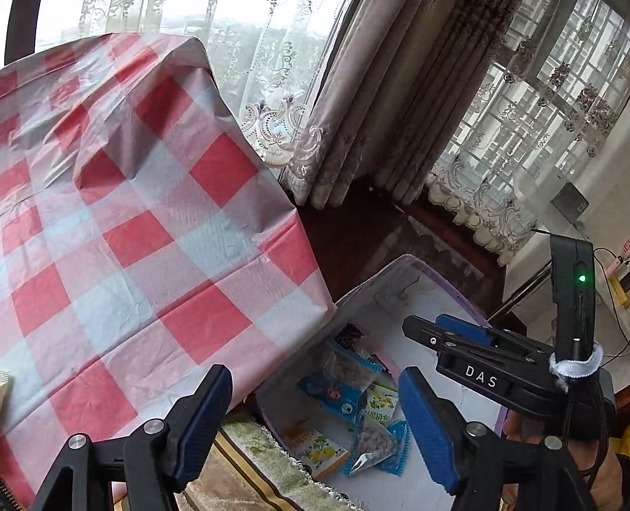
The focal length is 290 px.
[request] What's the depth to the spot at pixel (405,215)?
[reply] Close to 182 cm.
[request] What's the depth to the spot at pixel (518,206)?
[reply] Close to 132 cm.
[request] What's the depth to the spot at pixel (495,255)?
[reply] Close to 158 cm.
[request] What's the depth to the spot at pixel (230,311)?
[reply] Close to 22 cm.
